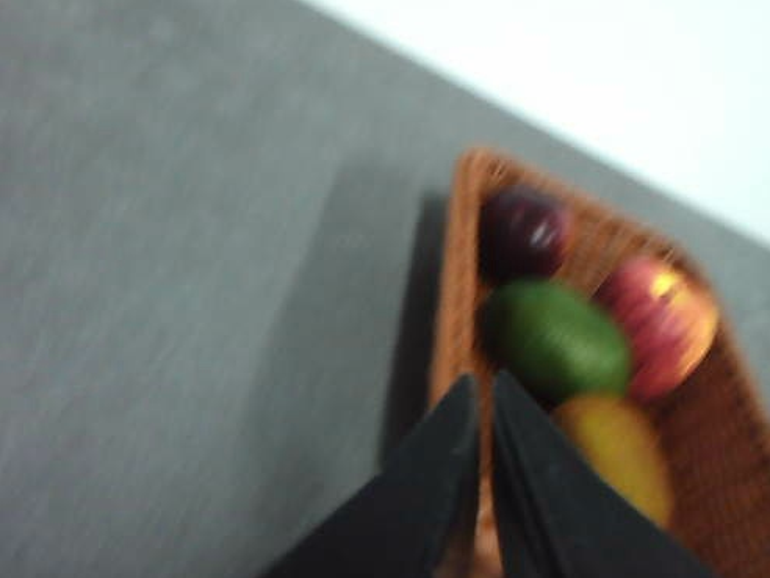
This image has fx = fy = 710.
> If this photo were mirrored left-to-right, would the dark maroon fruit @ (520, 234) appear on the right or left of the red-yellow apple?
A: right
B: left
A
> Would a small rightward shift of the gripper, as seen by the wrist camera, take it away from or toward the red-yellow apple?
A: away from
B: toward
B
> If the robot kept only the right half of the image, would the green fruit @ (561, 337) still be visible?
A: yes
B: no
A
